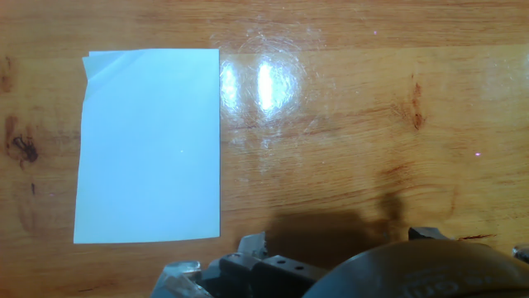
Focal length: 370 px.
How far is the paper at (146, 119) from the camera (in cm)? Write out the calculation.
Real span ≈ 21.5 cm
Edges: (146, 50), (146, 241)
Span in the image = 241 - 50 = 191 px
Distance = focal length * real span / span in the image = 370 * 21.5 / 191 = 41.6 cm
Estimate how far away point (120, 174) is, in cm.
42.3
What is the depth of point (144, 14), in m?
0.42
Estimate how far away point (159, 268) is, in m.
0.43
